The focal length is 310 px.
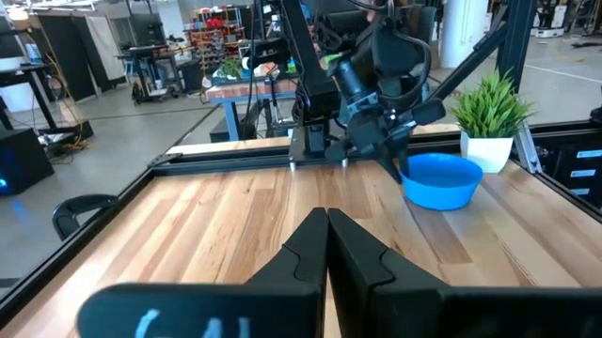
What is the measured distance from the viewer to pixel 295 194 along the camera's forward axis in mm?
549

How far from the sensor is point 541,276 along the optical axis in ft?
1.091

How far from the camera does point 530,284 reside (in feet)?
1.066

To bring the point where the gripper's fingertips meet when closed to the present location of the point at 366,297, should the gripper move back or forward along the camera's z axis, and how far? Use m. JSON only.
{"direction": "back", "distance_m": 0.046}

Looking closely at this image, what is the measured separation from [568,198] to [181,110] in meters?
4.927

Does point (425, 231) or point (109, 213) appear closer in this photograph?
point (425, 231)

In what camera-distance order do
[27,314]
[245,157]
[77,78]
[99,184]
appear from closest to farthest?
[27,314] < [245,157] < [99,184] < [77,78]

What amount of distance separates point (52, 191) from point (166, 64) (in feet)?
9.285

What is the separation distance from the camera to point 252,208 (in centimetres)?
52.3

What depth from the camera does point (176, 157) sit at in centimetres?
73.3

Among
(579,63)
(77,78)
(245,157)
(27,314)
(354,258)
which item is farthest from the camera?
(77,78)

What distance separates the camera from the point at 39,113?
368.1 centimetres

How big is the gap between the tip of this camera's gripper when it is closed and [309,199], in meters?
0.423

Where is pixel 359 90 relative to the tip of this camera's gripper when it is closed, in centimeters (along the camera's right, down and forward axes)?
(6.8, -13.3, 31.5)

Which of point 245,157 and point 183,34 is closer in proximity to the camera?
point 245,157

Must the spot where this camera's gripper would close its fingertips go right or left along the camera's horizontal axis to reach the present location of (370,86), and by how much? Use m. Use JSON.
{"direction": "right", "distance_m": 0.082}

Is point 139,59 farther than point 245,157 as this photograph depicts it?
Yes

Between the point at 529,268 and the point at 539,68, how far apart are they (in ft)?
15.337

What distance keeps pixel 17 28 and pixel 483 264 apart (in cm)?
503.8

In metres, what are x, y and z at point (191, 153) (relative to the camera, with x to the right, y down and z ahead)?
(-0.281, -0.047, 0.763)

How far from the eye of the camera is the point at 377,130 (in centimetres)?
41.9

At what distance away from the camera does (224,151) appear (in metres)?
0.739

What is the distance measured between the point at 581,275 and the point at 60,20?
5691 millimetres

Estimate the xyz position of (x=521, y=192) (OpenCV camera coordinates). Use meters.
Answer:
(0.345, 0.033, 0.477)

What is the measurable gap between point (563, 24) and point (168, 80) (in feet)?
20.262

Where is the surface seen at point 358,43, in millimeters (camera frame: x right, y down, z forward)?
(76, -177, 418)

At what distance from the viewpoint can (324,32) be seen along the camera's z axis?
0.448 meters
